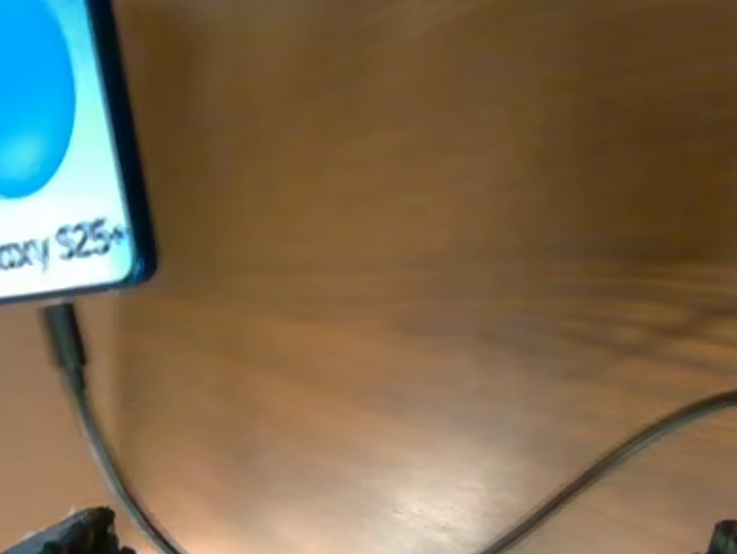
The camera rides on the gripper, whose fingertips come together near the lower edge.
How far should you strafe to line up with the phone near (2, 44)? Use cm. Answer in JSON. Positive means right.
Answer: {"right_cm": -10.7}
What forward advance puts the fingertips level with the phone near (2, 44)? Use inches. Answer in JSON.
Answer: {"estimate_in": 3.9}
